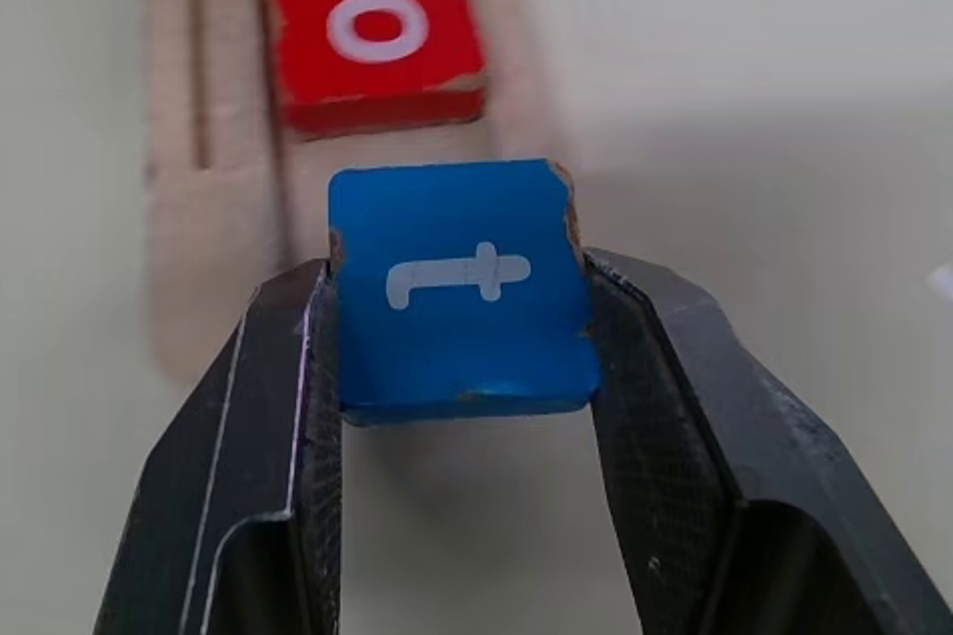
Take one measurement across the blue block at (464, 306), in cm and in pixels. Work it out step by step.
Physical size ≈ 3.2 cm
Opposite edges: (456, 164), (471, 416)
Size in pixels = √((471 − 456)² + (416 − 164)²) = 252 px
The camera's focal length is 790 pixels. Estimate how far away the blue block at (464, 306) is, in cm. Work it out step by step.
Distance = focal length × physical size / size in pixels = 790 × 3.2 / 252 = 10.0 cm
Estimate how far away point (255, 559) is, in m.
0.059
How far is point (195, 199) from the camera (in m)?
0.114
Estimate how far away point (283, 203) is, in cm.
11.6
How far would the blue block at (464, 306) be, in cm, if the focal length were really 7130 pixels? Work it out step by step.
Distance = focal length × physical size / size in pixels = 7130 × 3.2 / 252 = 90.5 cm
